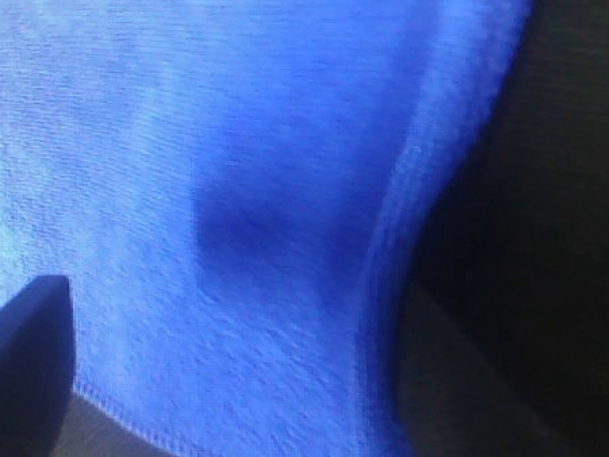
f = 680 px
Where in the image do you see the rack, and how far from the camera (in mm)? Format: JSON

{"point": null, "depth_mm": null}

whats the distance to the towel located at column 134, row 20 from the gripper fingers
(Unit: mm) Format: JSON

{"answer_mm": 58}

